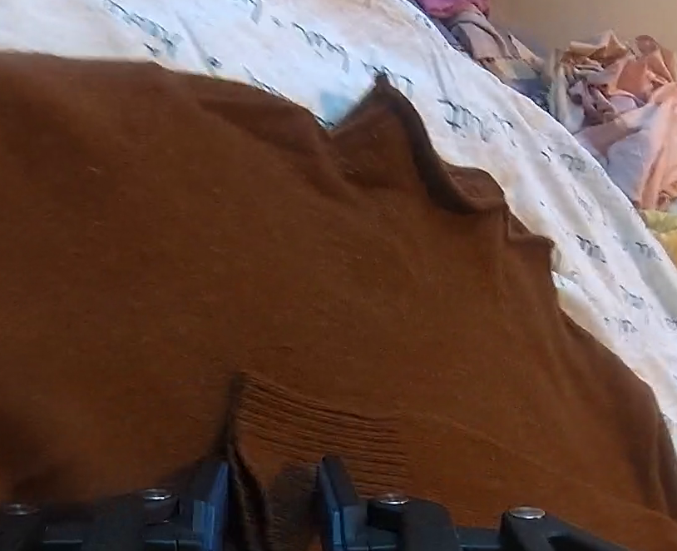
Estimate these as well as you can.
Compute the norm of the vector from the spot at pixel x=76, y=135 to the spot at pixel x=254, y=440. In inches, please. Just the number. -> 3.8
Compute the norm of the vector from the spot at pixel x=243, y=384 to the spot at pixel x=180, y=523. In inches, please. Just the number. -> 2.6
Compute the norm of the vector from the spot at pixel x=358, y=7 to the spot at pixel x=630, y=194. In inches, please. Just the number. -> 21.9
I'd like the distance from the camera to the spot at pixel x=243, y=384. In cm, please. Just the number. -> 15.9
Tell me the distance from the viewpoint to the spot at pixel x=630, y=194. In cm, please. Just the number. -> 75.9
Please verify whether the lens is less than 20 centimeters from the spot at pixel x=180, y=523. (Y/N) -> Y.
